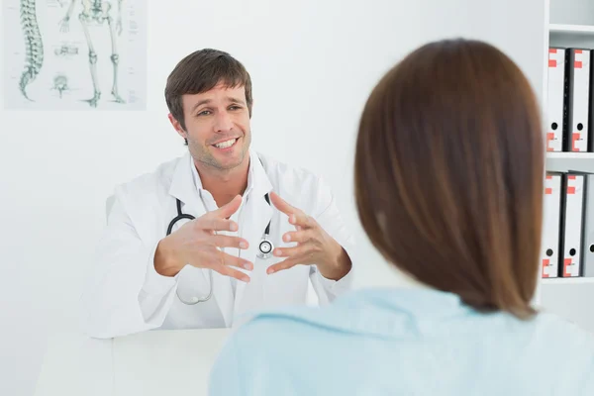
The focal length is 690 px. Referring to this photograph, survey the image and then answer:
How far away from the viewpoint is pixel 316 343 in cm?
62

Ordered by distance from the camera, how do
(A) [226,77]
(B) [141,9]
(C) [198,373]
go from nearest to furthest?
(C) [198,373]
(A) [226,77]
(B) [141,9]

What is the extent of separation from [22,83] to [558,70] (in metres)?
1.84

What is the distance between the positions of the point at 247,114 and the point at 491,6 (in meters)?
1.33

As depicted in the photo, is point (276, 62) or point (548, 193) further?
point (276, 62)

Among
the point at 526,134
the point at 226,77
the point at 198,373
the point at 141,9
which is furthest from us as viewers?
the point at 141,9

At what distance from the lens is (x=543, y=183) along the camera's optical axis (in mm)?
680

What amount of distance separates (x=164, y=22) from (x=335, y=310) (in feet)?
6.98

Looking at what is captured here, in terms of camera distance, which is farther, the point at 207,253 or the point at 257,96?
the point at 257,96

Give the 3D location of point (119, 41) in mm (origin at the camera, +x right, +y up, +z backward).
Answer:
(-646, 570, -2523)

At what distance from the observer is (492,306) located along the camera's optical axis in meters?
0.65

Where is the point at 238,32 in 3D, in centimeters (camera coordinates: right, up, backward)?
(-22, 63, -262)

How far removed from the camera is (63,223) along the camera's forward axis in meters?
2.55

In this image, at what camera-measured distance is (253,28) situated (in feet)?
8.64

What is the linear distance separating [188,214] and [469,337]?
135cm

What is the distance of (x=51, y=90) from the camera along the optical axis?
8.20ft

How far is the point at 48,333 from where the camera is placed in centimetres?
259

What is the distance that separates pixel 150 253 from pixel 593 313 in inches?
79.7

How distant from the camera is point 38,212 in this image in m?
2.52

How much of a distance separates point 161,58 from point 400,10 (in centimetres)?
96

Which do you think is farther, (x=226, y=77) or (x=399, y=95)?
(x=226, y=77)

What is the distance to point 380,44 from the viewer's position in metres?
2.76

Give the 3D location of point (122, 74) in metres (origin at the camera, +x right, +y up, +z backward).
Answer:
(-0.64, 0.45, -2.54)
